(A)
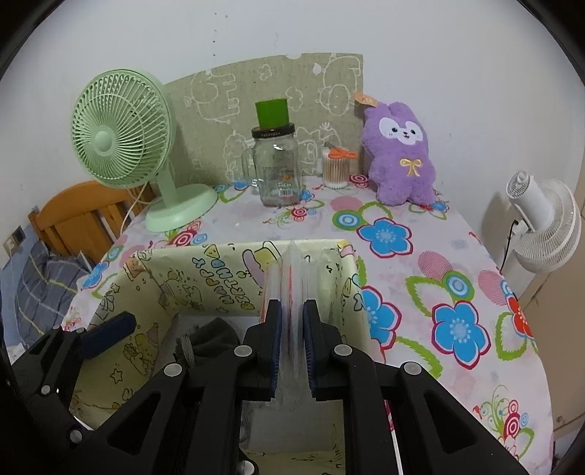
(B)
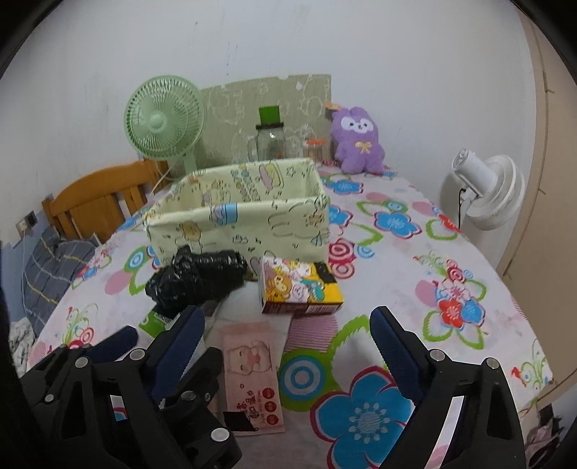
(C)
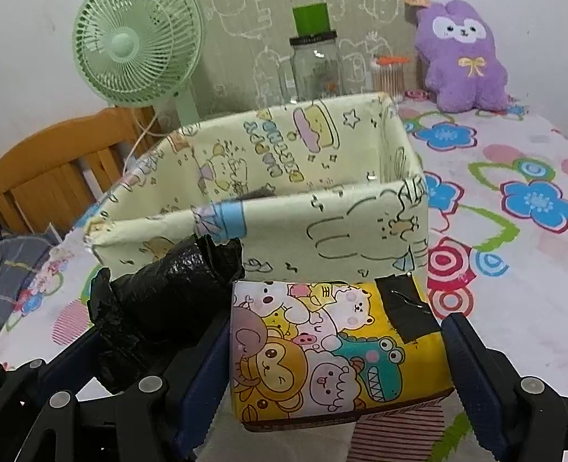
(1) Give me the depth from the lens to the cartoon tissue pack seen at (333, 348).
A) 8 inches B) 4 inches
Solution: B
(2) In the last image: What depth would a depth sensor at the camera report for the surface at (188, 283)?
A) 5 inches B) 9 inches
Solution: A
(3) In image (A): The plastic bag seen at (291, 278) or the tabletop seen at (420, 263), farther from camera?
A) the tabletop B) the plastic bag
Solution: A
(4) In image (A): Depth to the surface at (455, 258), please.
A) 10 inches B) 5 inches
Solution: A
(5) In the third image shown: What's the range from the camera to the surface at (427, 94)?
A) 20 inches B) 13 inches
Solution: A
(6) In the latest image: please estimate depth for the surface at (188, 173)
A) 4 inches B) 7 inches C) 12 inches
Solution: C
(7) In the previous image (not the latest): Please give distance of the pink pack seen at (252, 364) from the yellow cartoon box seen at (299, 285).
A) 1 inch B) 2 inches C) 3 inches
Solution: C
